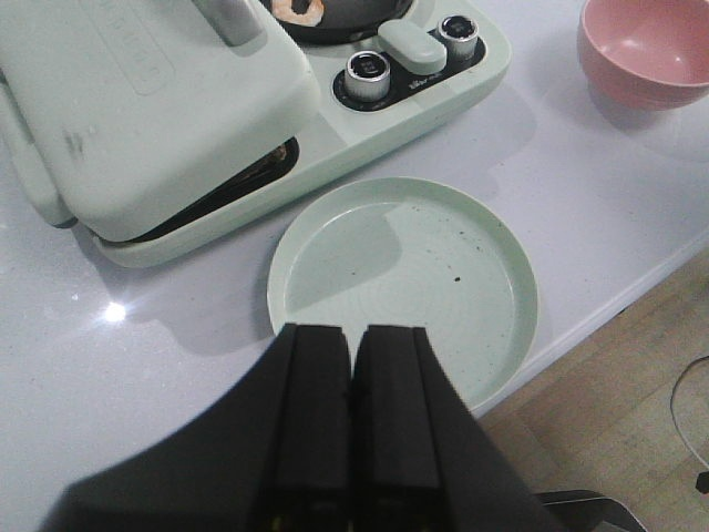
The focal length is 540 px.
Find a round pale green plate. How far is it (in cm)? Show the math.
Location: (404, 252)
Edge pixels: (288, 229), (535, 327)
Size in the image = √((535 - 288)² + (327 - 229)²) = 266 px
Actual size ≈ 18.3 cm
Distance from the camera = focal length · actual size / size in the image = 540 · 18.3 / 266 = 37.2 cm
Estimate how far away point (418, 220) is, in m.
0.418
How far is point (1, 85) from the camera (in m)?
0.375
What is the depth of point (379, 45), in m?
0.426
